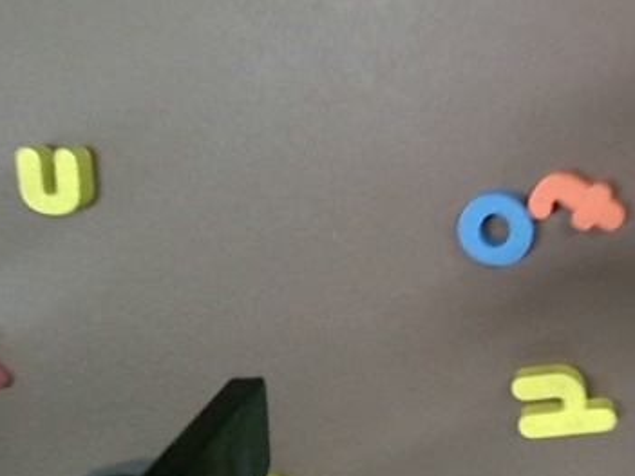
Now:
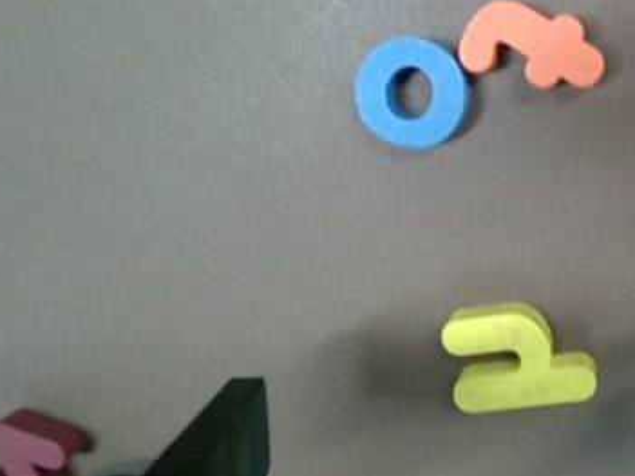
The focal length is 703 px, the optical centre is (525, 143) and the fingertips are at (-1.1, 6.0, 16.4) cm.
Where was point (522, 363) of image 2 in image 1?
[565, 405]
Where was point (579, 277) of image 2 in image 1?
[607, 349]
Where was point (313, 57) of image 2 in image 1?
[430, 205]
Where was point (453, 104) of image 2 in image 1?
[523, 238]
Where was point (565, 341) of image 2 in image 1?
[595, 390]
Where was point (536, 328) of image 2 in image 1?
[575, 382]
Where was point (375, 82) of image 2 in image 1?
[472, 223]
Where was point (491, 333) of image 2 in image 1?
[545, 385]
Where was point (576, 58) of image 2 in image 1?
[606, 211]
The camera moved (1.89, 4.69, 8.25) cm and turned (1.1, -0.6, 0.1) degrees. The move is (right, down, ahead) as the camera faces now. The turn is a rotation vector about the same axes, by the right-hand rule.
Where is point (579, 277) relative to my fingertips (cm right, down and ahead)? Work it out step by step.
In image 1: (607, 349)
Lens distortion: small
Without the rotation = (607, 349) rotated by (-1.1, 0.6, -0.1) degrees = (615, 364)
Parallax in y = 364 - 277 = 87 px
Pixels from centre = 364 - 143 = 221 px
Depth = (focal length * move down - pixels from centre * move ahead) / parallax = (703 * 4.69 - 221 * 8.25) / 87 = (3297.07 - 1823.25) / 87 = 1473.82 / 87 = 16.9 cm
Right of the camera = (x - centre x) * depth / focal length = (579 - 525) * 16.9 / 703 = 1.3 cm
Down from the camera = (y - centre y) * depth / focal length = (277 - 143) * 16.9 / 703 = 3.2 cm
From the fingertips = (right, down, depth) - fingertips = (1.3, 3.2, 16.9) - (-1.1, 6.0, 16.4) = (2.4, -2.8, 0.5) cm
Would closing now pinch that exact spot? no
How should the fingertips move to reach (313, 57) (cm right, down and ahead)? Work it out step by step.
In image 1: (430, 205)
Lens distortion: small
Without the rotation = (430, 205) rotated by (-1.1, 0.6, -0.1) degrees = (437, 219)
Parallax in y = 219 - 57 = 162 px
Pixels from centre = 219 - 143 = 76 px
Depth = (focal length * move down - pixels from centre * move ahead) / parallax = (703 * 4.69 - 76 * 8.25) / 162 = (3297.07 - 627) / 162 = 2670.07 / 162 = 16.5 cm
Right of the camera = (x - centre x) * depth / focal length = (313 - 525) * 16.5 / 703 = -5.0 cm
Down from the camera = (y - centre y) * depth / focal length = (57 - 143) * 16.5 / 703 = -2.0 cm
From the fingertips = (right, down, depth) - fingertips = (-5.0, -2.0, 16.5) - (-1.1, 6.0, 16.4) = (-3.9, -8.0, 0.1) cm
Would closing now pinch that exact spot? no
